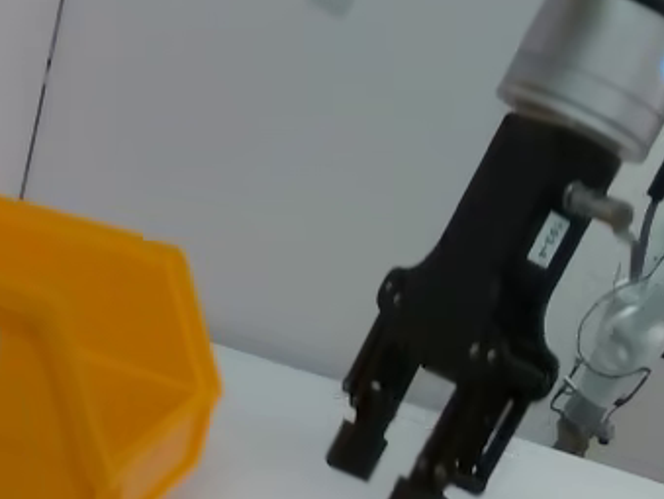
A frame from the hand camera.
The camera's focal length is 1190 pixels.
The spot at pixel column 633, row 415 sits 2441 millimetres from the camera.
The extra depth of the spot at pixel column 617, row 382 over the spot at pixel column 81, row 169 is 1085 millimetres.
The spot at pixel column 122, row 269 lies at a distance from the spot at pixel column 81, row 169 of about 363 millimetres.
From the spot at pixel column 633, row 415 to the spot at pixel column 617, row 382 it is 494 millimetres.
Out of the spot at pixel column 173, row 85 and the spot at pixel column 122, row 269, closest to the camera is the spot at pixel column 122, row 269.
The spot at pixel column 453, row 2 lies at a distance from the spot at pixel column 173, row 85 of about 212 millimetres.
